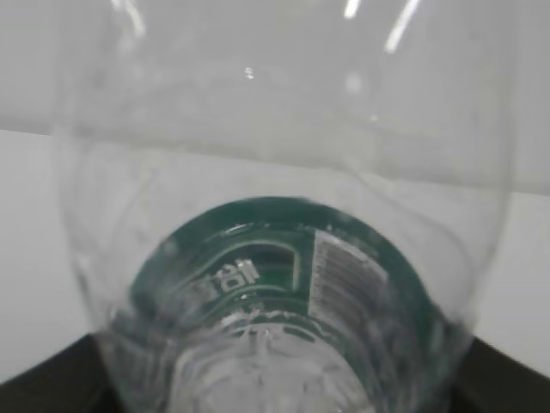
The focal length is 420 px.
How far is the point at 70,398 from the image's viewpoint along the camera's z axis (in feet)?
0.199

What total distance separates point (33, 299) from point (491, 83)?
0.388m

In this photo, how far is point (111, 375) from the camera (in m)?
0.068

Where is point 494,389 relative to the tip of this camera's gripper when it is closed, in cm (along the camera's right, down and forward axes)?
(3.4, 0.4, -5.8)

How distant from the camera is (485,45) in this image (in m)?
0.360

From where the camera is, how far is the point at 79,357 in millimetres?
73

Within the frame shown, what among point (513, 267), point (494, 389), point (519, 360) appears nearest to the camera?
point (494, 389)

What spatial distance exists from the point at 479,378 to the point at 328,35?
0.338m

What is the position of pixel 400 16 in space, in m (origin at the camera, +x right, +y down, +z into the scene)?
(0.103, -0.146, 0.355)

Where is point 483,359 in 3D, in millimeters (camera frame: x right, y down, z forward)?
(35, 29, 73)

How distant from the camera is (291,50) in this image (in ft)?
1.205

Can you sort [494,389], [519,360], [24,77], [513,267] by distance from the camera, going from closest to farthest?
[494,389]
[519,360]
[513,267]
[24,77]

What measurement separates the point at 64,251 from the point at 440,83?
0.329 m

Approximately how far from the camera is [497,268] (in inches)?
12.33

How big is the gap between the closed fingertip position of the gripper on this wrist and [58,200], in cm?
25.1

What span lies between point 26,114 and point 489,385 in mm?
438

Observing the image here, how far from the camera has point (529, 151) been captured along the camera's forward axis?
0.410 metres

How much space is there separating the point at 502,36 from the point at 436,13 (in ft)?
0.191

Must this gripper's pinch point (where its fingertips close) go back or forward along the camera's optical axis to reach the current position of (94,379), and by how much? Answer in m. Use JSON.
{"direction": "back", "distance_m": 0.054}

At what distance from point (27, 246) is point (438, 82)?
347 millimetres

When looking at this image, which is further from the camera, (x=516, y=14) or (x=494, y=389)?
(x=516, y=14)

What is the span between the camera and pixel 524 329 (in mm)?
265

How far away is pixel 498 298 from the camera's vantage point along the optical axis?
0.286m

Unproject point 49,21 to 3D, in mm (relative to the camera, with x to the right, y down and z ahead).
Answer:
(-187, -140, 349)

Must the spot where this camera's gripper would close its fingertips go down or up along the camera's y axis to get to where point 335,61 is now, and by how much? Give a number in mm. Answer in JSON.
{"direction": "up", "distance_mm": 139}

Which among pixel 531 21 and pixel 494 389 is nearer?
pixel 494 389

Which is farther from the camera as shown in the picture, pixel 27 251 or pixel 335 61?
pixel 335 61
